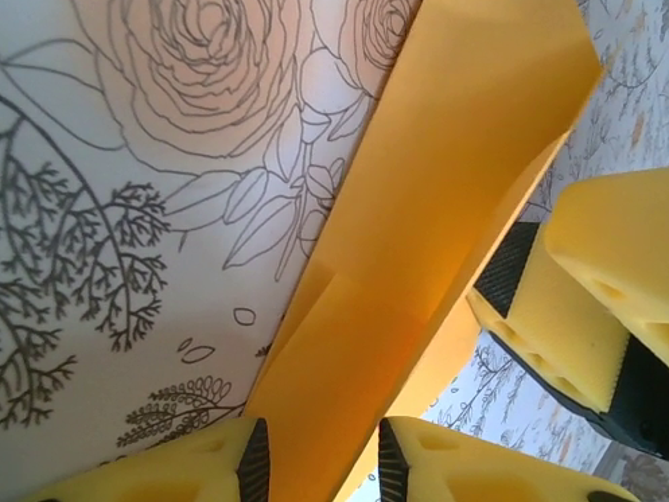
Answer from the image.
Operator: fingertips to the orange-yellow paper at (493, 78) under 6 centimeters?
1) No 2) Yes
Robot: 1)
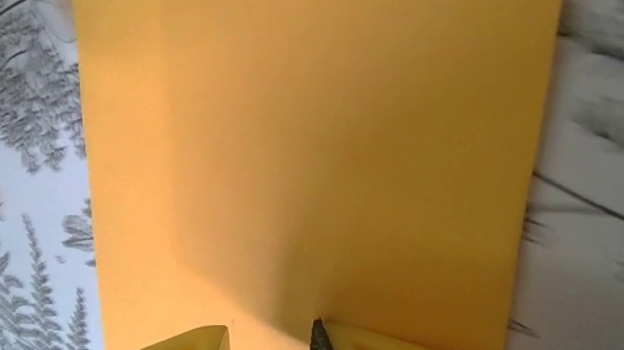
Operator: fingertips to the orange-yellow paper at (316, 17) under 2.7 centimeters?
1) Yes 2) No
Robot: 2)
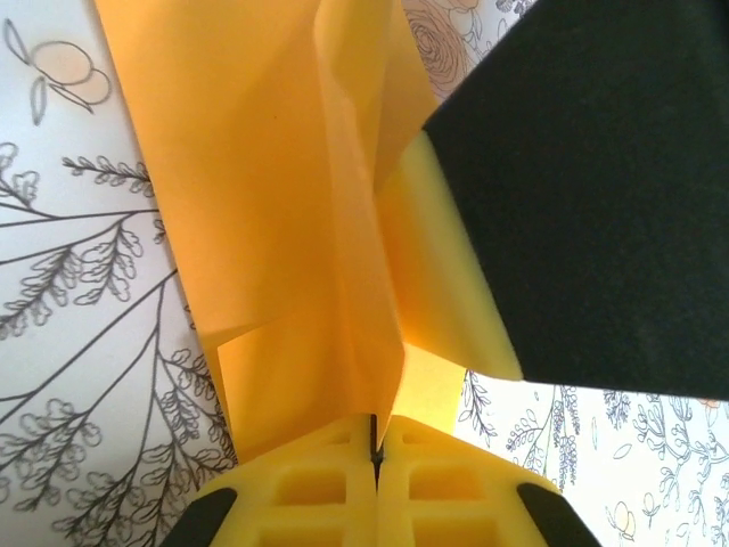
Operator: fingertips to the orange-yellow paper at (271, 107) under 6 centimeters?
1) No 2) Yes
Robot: 1)
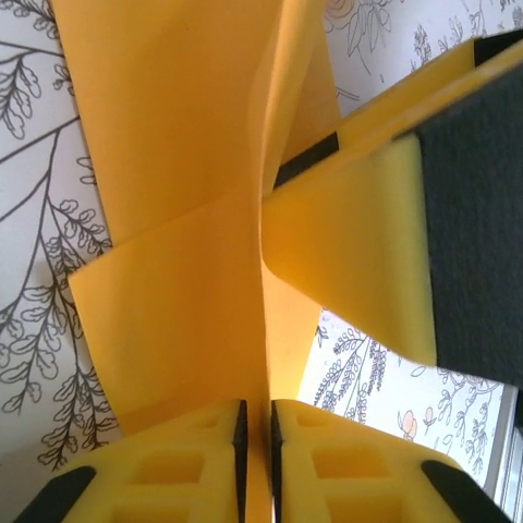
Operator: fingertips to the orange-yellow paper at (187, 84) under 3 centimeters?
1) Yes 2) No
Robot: 2)
